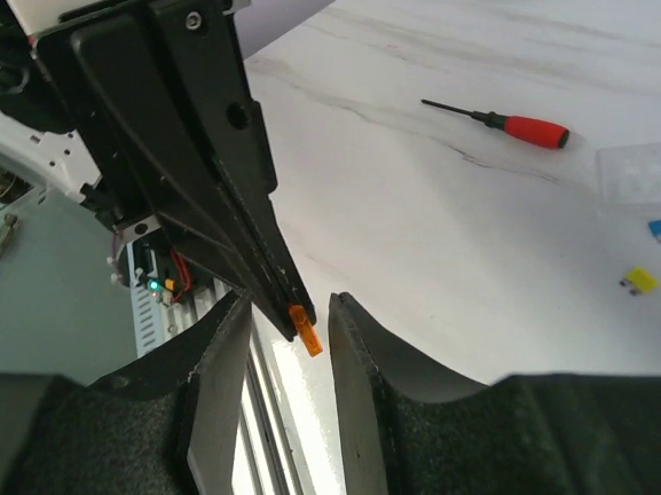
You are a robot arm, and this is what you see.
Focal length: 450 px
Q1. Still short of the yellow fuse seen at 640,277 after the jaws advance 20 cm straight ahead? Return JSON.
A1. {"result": false}

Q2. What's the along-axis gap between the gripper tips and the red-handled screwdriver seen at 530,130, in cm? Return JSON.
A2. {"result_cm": 27.7}

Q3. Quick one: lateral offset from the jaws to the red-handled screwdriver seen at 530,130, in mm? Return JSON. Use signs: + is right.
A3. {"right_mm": 229}

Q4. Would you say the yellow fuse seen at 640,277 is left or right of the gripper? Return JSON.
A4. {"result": "right"}

